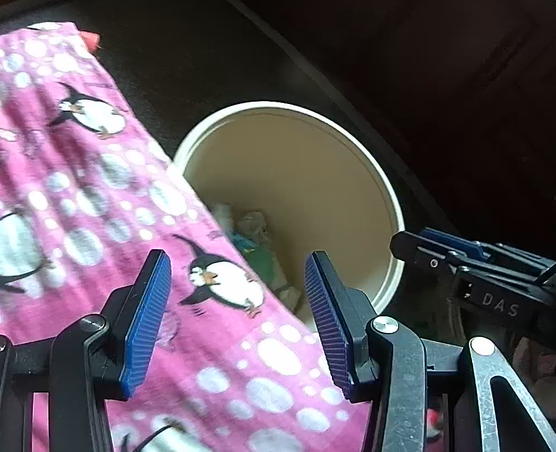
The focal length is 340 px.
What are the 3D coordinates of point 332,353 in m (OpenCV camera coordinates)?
(0.016, 0.035, 0.090)

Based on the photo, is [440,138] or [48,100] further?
[440,138]

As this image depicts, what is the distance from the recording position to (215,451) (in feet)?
0.460

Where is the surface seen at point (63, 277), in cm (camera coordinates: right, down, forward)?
(-11.1, 3.1, 15.5)

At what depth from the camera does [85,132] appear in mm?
187

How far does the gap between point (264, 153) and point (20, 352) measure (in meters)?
0.396

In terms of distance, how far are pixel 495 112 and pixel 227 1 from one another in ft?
3.588

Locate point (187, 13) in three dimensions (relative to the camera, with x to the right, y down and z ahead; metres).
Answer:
(-0.322, -0.784, 1.062)

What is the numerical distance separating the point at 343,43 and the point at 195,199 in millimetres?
961

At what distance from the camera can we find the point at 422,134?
0.953m

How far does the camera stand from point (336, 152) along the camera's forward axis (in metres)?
0.421

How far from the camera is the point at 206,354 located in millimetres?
164

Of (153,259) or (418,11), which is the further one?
(418,11)

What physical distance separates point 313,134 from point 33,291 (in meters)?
0.348

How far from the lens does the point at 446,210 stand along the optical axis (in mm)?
1033

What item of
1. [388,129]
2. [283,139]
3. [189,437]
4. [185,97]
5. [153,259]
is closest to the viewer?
[153,259]

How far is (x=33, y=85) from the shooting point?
0.598ft

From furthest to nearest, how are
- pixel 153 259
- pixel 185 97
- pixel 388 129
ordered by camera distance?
pixel 388 129 → pixel 185 97 → pixel 153 259

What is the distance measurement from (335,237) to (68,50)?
0.402m

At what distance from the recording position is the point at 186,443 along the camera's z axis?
0.140 meters

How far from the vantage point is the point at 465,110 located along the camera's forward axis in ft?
2.662

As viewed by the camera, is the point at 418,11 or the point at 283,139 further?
the point at 418,11

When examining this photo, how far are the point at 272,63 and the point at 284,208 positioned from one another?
77.4 centimetres
